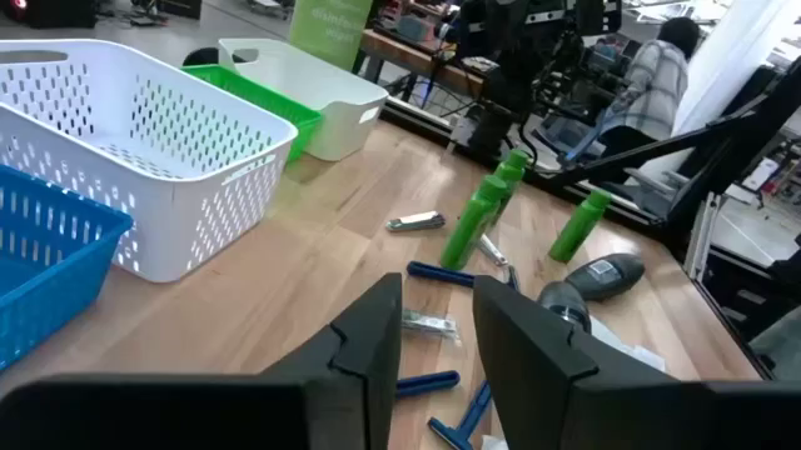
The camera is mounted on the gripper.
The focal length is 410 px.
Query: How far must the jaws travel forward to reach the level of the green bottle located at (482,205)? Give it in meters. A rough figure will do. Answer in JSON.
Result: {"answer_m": 0.25}
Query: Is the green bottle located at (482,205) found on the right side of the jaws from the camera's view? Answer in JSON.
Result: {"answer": true}
